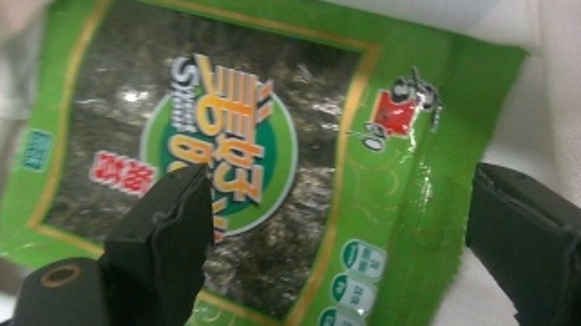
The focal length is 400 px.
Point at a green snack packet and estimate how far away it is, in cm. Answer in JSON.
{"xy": [332, 102], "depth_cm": 11.4}
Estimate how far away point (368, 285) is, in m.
0.107
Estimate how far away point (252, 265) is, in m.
0.115
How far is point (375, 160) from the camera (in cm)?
11.0
